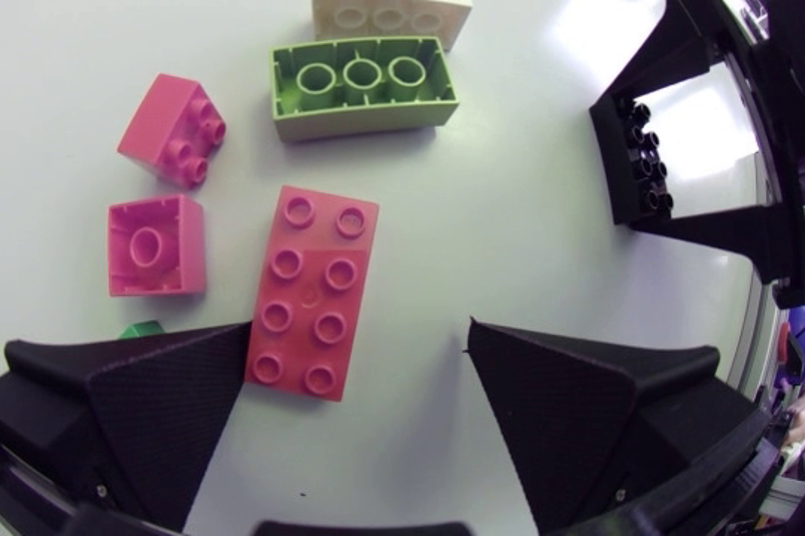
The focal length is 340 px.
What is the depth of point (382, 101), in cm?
11.7
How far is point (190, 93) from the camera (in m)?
0.090
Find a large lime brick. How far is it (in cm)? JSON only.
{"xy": [364, 87], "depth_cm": 10.4}
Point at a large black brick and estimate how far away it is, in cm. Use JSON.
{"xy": [640, 146], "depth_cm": 11.3}
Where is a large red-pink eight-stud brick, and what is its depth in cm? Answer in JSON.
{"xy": [309, 292], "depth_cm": 9.6}
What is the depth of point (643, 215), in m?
0.111
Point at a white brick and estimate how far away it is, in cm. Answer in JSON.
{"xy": [391, 15], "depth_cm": 11.2}
